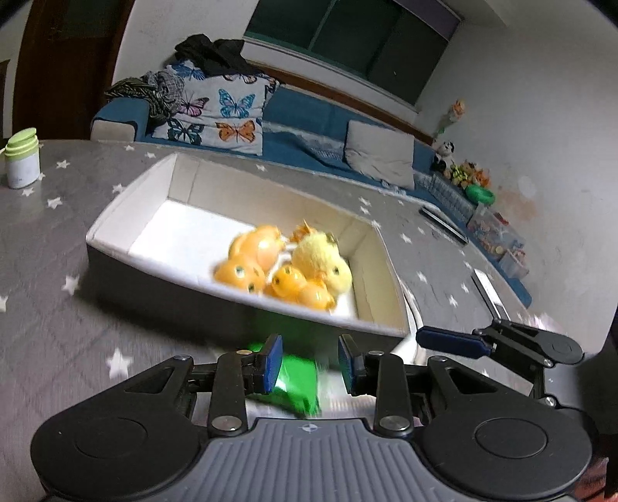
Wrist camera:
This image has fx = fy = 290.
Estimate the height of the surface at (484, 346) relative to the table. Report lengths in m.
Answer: 0.121
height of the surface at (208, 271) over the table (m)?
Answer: 0.000
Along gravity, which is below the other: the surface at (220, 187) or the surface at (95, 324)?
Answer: surface at (95, 324)
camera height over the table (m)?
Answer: 0.217
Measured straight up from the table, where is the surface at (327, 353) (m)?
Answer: 0.024
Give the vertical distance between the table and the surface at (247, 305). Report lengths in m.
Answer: 0.064
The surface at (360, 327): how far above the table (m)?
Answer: 0.068
